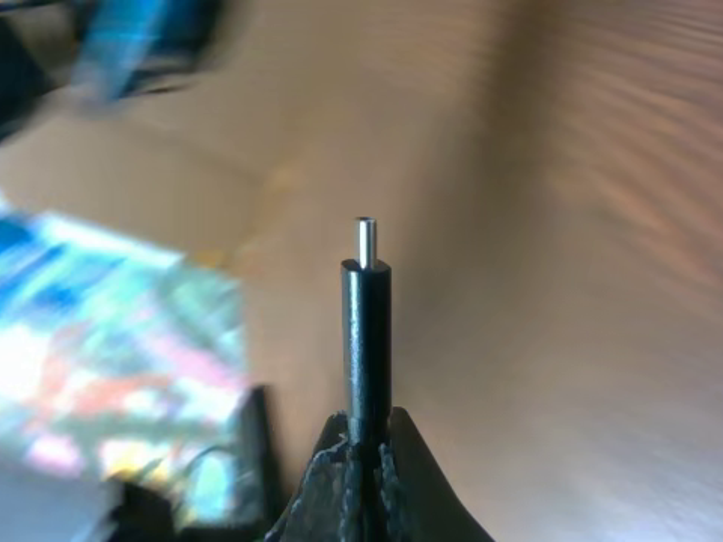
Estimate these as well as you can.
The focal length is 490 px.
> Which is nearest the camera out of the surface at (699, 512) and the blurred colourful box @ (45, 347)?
The surface at (699, 512)
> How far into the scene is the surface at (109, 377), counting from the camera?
98.4 centimeters
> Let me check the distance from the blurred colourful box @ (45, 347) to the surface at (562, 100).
97.2 centimeters
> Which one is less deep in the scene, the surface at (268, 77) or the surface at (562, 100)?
The surface at (562, 100)
